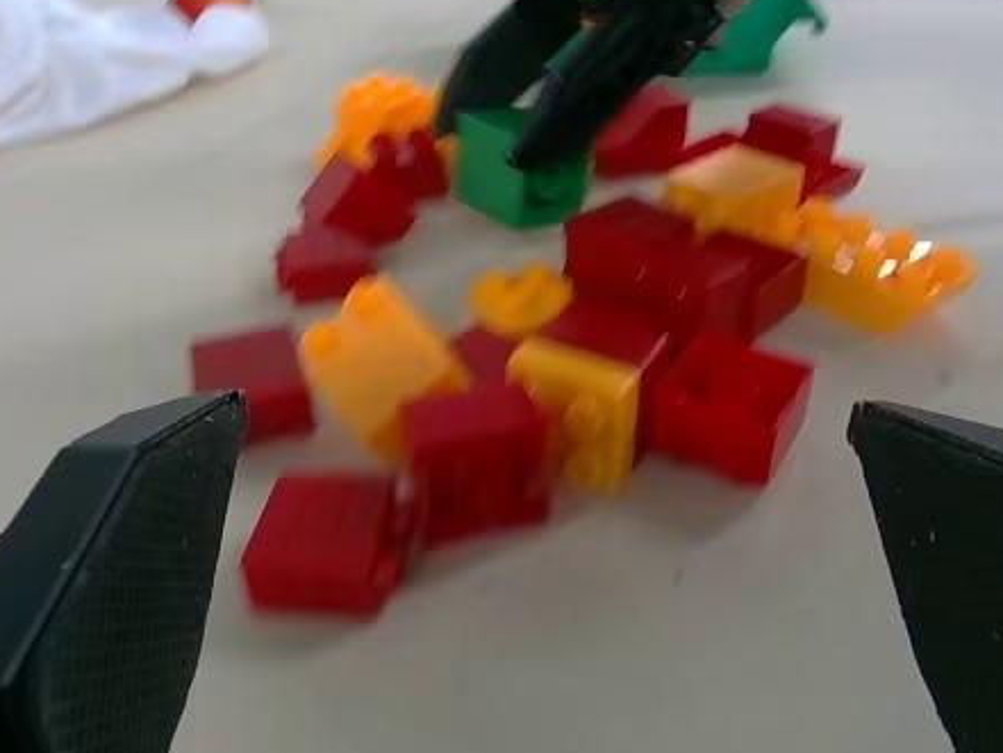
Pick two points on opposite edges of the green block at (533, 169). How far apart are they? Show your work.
Physical span ≈ 5.4 cm
Edges: (455, 165), (587, 173)
Apparent span = sqrt((587 - 455)^2 + (173 - 165)^2) = 132 px
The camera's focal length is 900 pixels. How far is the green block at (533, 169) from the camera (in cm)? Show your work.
Distance from the camera = focal length * physical span / apparent span = 900 * 5.4 / 132 = 36.8 cm
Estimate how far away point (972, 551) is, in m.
0.080
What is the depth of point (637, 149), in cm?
37.3
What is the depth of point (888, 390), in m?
0.251
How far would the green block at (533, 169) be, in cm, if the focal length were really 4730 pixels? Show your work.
Distance from the camera = focal length * physical span / apparent span = 4730 * 5.4 / 132 = 193.5 cm
